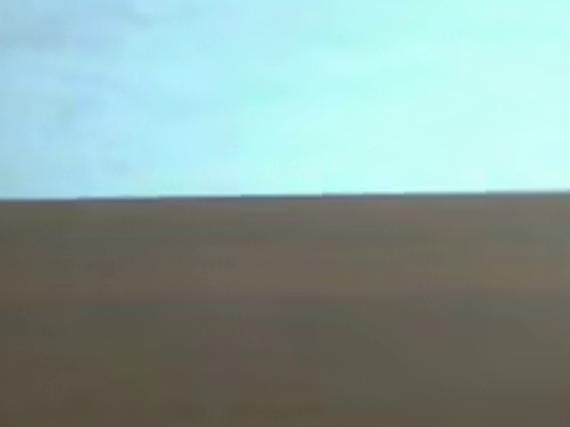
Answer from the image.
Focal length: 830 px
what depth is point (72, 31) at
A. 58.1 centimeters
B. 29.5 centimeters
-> A.
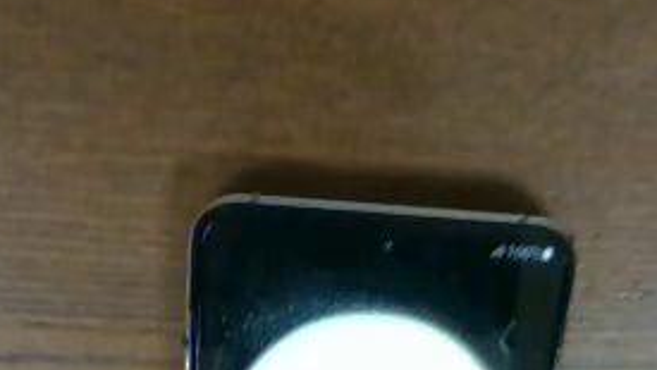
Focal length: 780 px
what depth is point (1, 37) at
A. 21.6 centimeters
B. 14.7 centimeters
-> B.
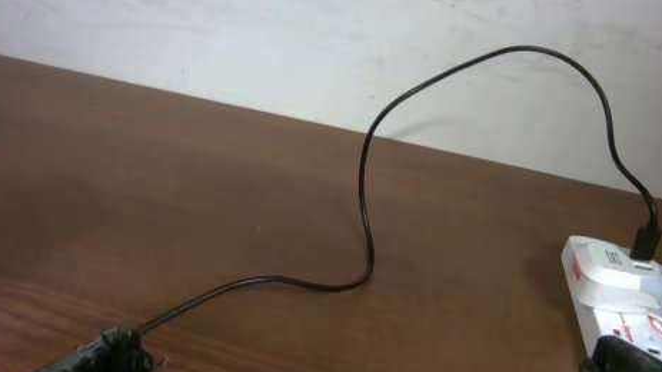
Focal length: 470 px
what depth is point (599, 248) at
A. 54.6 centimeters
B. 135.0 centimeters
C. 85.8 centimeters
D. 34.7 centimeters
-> D.
